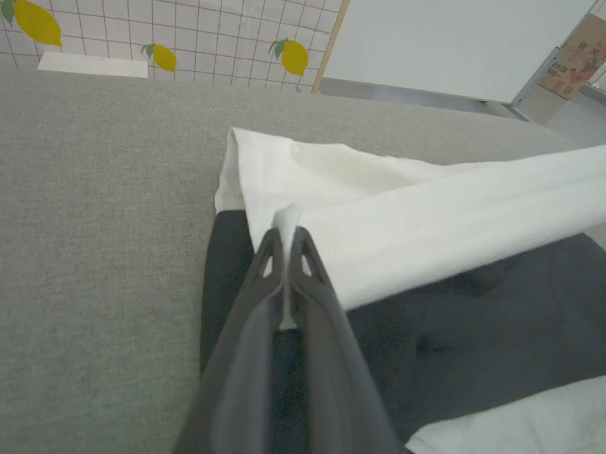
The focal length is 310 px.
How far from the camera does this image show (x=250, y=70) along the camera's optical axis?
813 millimetres

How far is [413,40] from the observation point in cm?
110.9

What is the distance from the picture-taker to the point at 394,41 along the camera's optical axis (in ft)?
3.566

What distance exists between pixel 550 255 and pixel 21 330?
1.269ft

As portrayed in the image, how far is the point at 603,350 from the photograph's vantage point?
23.8cm

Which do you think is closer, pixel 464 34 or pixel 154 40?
pixel 154 40

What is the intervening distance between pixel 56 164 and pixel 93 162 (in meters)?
0.023

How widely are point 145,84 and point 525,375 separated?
0.385 m

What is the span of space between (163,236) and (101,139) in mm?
105

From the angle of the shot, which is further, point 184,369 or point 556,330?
point 556,330

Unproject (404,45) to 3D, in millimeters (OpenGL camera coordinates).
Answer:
(365, 654, -1114)

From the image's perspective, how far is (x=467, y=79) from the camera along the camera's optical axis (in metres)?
1.342

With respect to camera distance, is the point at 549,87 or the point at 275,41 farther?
the point at 549,87

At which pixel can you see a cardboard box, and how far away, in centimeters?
(582, 57), 221.5 centimeters

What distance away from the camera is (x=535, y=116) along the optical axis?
1.888 metres

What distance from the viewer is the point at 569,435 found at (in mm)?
191

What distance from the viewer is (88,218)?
6.87 inches

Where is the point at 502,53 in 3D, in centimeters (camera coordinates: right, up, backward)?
(81.8, 71.7, -129.1)
